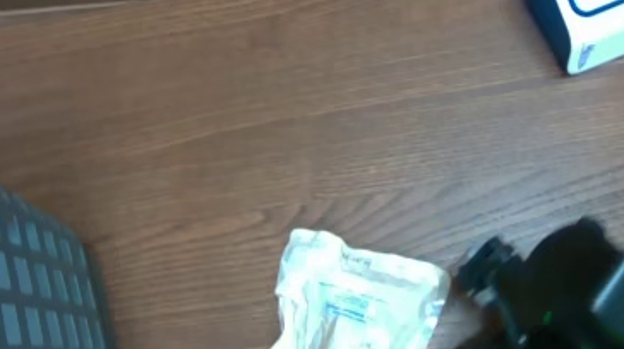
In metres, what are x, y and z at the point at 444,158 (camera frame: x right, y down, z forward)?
(0.127, -0.015, 0.517)

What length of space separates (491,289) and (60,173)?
1.434ft

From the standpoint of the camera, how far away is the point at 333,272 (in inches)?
19.65

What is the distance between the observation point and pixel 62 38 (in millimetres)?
644

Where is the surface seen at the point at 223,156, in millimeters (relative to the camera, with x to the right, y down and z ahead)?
(-83, -17, 563)

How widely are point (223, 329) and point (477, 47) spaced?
0.364 m

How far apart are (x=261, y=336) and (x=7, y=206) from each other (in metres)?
0.221

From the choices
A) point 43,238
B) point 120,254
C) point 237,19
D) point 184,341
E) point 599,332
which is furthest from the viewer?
point 237,19

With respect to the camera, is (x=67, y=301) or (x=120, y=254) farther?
(x=120, y=254)

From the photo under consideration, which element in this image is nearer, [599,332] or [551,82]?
[599,332]

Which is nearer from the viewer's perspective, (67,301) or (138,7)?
(67,301)

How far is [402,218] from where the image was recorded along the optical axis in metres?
0.508

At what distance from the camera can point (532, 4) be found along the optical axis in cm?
53.4

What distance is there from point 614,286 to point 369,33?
1.274 ft

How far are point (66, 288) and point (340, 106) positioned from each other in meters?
0.286

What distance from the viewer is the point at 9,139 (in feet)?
2.022

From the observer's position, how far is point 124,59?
621mm

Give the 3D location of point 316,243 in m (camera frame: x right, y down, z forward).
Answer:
(0.006, 0.064, 0.512)

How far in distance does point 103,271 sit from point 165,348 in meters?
0.097

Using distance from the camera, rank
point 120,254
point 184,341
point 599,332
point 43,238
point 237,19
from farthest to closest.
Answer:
point 237,19 → point 120,254 → point 184,341 → point 43,238 → point 599,332

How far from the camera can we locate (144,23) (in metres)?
0.630

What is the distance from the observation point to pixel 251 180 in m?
0.549

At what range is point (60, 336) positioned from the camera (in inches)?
17.06
